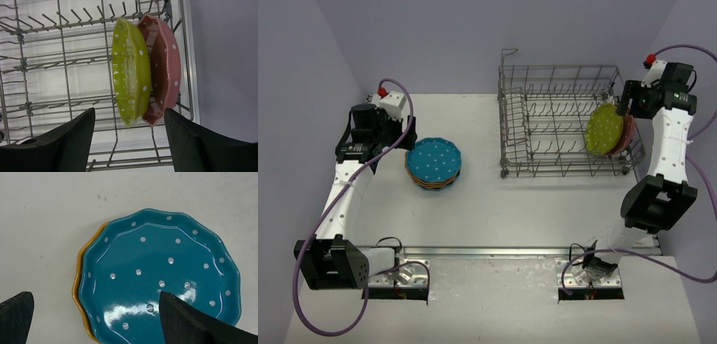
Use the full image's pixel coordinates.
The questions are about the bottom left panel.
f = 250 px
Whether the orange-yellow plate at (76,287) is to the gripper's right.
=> No
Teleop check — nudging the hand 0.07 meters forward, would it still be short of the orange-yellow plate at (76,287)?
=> Yes
